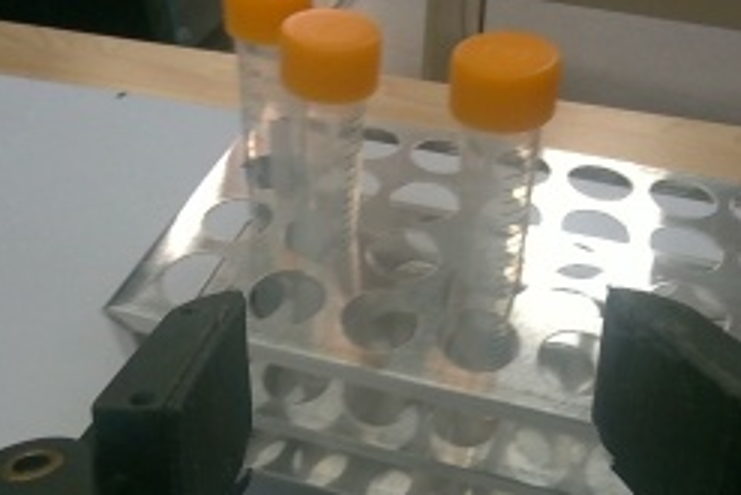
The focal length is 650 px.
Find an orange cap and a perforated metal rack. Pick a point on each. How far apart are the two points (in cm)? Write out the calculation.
Orange cap: pixel (502, 67), depth ≈ 11.9 cm
Perforated metal rack: pixel (424, 424), depth ≈ 15.6 cm
Difference in the image plane ≈ 7.1 cm
Depth difference = 15.6 - 11.9 = 3.7 cm
Total distance = √(difference in the image plane² + depth difference²) = √(7.1² + 3.7²) = 8.0 cm
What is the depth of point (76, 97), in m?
0.359
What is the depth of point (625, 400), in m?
0.095
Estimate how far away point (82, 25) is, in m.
1.370
